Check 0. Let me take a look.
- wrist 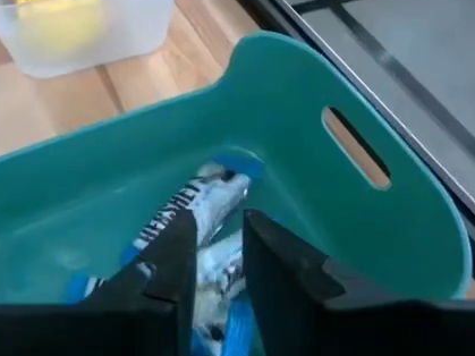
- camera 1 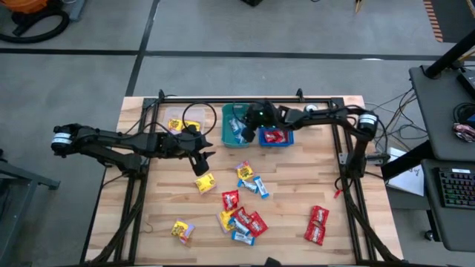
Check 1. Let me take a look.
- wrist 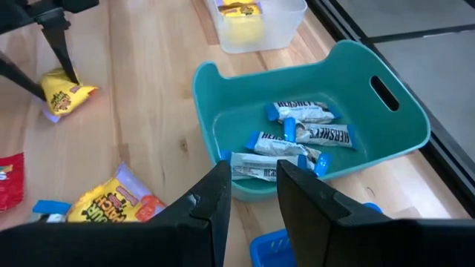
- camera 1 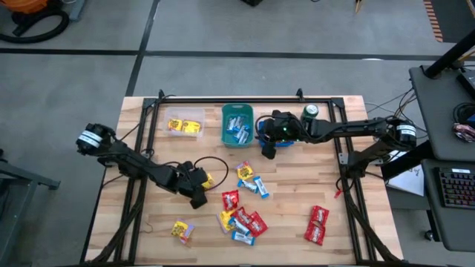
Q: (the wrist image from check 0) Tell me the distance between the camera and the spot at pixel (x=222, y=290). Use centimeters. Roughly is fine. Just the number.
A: 18
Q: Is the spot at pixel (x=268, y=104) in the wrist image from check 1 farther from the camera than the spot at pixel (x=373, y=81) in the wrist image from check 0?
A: No.
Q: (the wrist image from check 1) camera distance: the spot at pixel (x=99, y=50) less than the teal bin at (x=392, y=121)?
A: No.
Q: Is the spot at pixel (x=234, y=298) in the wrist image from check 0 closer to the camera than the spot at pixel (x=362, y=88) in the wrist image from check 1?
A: Yes.
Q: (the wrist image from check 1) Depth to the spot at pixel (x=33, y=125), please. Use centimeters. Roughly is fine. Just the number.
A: 28
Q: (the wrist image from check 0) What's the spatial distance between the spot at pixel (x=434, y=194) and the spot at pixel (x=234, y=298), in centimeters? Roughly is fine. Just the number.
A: 10
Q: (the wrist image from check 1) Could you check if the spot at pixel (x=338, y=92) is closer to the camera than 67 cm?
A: Yes.
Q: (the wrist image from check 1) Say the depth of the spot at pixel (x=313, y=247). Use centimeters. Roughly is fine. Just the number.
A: 7
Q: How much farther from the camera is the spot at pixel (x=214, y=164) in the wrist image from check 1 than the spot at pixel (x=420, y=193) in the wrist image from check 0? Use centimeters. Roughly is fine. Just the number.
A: 3
